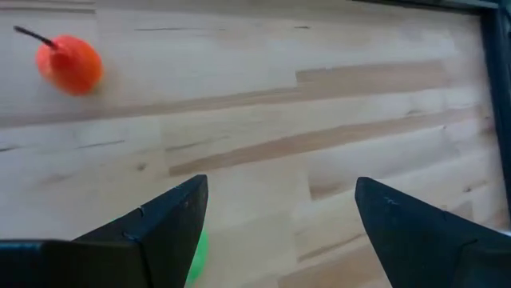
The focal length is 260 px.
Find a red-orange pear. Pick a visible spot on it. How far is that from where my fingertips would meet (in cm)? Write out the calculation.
Where the fingertips would meet: at (281, 191), depth: about 11.0 cm
Red-orange pear: at (68, 60), depth: about 13.4 cm
Ahead = object depth - fingertip depth = 13.4 - 11.0 = 2.4 cm
Right of the fingertips: about -10.9 cm
Down from the fingertips: about -6.4 cm
Distance = sqrt(ahead^2 + right^2 + down^2) = sqrt(2.4^2 + (-10.9)^2 + (-6.4)^2) = 12.9 cm
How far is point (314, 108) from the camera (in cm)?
23.2
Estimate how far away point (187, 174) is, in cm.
18.3
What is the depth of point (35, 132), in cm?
14.8
